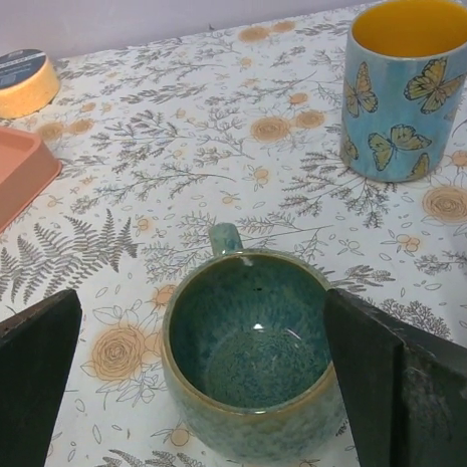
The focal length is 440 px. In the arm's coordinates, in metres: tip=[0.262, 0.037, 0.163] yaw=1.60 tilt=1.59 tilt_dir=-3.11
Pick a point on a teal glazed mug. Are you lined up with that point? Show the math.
Teal glazed mug: pixel (253, 389)
Going straight down, the gripper lands at: (255, 436)
Error right in the picture ≈ 0.004 m
Error up in the picture ≈ 0.016 m
Picture right, in the arm's axes = (cos(yaw), sin(yaw)) = (cos(1.60), sin(1.60)) = (-0.029, 1.000)
Picture up, in the arm's axes = (-sin(yaw), cos(yaw)) = (-1.000, -0.029)
Move = error right * picture right + error up * picture up = 0.004 * (-0.029, 1.000) + 0.016 * (-1.000, -0.029) = (-0.016, 0.004) m
New position = tip + move = (0.262, 0.037) + (-0.016, 0.004) = (0.246, 0.041) m
Length of the move = sqrt((-0.016)^2 + 0.004^2) = 0.016 m
Lined up (within 0.02 m)? 0.016 < 0.02, so yes
